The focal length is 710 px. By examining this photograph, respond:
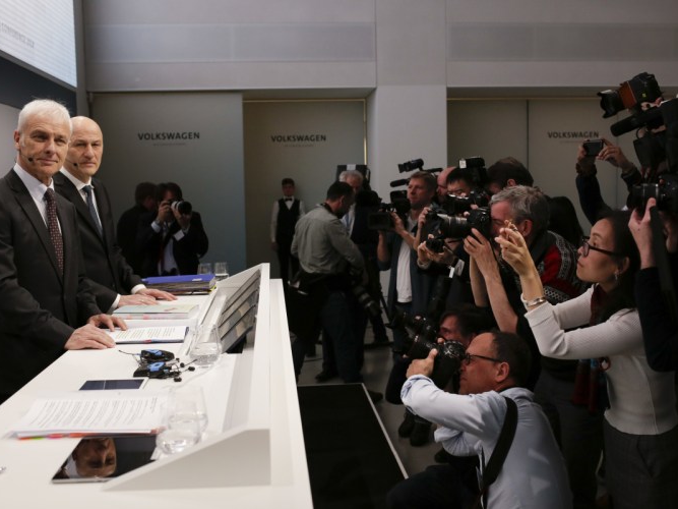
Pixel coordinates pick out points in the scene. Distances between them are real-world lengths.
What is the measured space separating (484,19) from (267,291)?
5559 millimetres

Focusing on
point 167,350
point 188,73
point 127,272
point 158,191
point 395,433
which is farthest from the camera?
point 188,73

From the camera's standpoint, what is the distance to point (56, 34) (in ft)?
19.4

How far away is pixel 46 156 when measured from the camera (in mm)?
2396

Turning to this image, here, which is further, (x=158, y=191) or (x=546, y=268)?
(x=158, y=191)

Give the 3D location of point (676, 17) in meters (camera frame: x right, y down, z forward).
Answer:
(3.56, -2.49, 7.46)

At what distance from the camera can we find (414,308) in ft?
13.9

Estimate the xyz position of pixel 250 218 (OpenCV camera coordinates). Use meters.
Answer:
(-1.01, -0.41, 8.11)

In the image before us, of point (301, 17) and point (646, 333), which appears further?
point (301, 17)

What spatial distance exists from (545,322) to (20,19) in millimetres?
4467

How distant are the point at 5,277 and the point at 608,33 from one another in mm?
6915

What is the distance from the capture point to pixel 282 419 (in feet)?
4.84

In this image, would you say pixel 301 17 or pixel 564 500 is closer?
pixel 564 500

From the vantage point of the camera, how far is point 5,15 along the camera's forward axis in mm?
4718

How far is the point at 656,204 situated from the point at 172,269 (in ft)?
12.5

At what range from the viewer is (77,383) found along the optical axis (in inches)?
71.3

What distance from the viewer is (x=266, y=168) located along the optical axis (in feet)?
26.4

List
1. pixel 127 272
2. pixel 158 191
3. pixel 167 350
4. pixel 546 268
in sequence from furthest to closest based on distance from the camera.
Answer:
pixel 158 191, pixel 127 272, pixel 546 268, pixel 167 350

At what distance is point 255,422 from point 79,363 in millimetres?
1009

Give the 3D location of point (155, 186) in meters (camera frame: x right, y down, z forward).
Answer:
(-1.38, -0.51, 5.31)

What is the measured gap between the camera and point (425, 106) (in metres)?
7.29

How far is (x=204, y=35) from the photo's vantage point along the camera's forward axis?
7.00 metres

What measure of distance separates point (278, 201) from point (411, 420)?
175 inches
